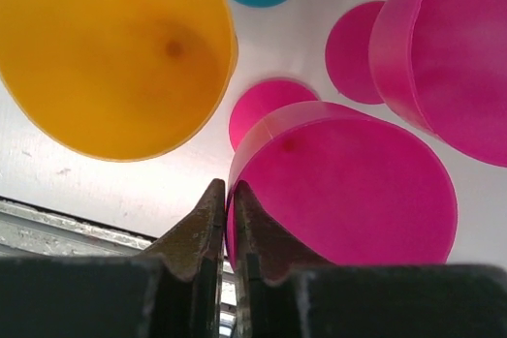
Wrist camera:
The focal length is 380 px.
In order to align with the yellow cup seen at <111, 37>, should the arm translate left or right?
left

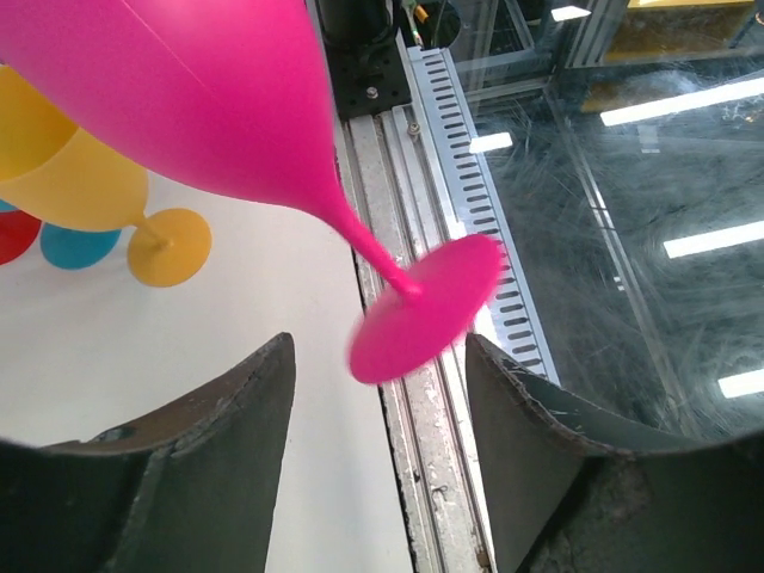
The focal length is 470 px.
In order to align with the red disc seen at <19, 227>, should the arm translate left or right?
left

